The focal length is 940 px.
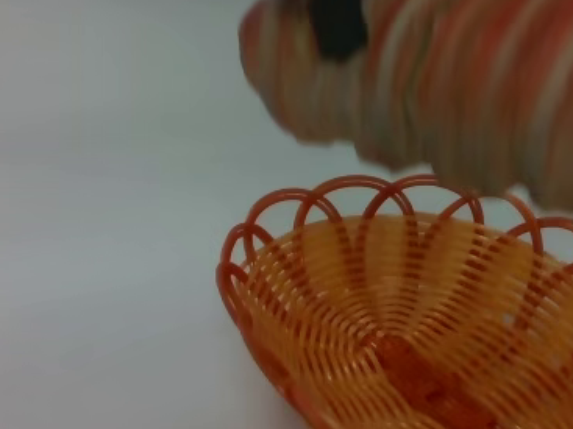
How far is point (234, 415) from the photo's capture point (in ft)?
0.989

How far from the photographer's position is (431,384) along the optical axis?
0.986 feet

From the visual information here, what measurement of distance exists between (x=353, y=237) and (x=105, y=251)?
4.46 inches

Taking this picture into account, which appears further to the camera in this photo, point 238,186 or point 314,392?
point 238,186

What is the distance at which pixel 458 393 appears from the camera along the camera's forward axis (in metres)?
0.296

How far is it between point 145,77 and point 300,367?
1.040 ft

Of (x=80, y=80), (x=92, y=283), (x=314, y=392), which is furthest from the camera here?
(x=80, y=80)

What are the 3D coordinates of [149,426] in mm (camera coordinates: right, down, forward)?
(-42, 65, 298)

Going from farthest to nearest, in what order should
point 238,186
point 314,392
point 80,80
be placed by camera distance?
point 80,80 > point 238,186 > point 314,392

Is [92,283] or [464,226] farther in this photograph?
[92,283]

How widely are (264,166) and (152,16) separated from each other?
26.1 cm

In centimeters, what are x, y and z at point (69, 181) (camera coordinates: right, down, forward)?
(-10.0, -1.5, 45.0)

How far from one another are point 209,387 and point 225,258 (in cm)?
4.3

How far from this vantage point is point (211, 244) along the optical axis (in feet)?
1.302

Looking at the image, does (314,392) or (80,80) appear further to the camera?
(80,80)

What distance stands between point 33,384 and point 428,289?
0.135 metres

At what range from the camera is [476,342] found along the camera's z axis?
1.024ft

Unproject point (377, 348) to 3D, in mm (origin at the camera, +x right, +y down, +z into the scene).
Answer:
(30, 45, 315)

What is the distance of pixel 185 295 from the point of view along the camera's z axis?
36.2 cm

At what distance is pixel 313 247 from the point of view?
0.329 meters

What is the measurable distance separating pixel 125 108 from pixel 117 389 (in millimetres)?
246

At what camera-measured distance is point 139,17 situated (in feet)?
2.239

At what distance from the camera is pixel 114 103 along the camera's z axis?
1.759ft
